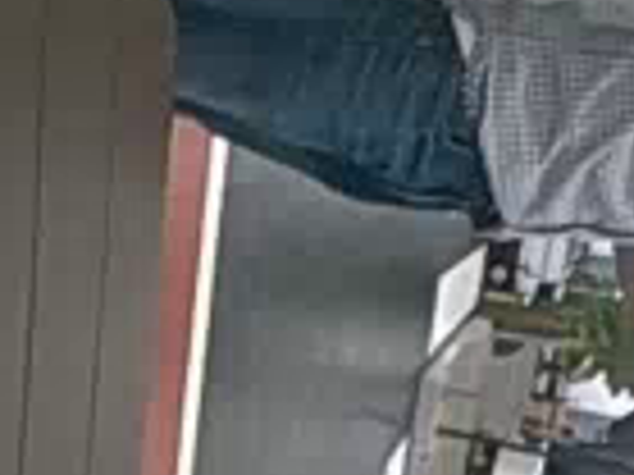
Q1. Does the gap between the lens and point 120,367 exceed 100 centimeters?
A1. no

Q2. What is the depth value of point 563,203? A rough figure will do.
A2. around 109 centimeters

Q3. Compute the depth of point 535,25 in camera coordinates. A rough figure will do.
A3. around 107 centimeters

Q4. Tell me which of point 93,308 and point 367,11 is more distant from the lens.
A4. point 367,11

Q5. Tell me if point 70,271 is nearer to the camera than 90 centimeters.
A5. yes

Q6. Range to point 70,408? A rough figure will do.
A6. around 73 centimeters

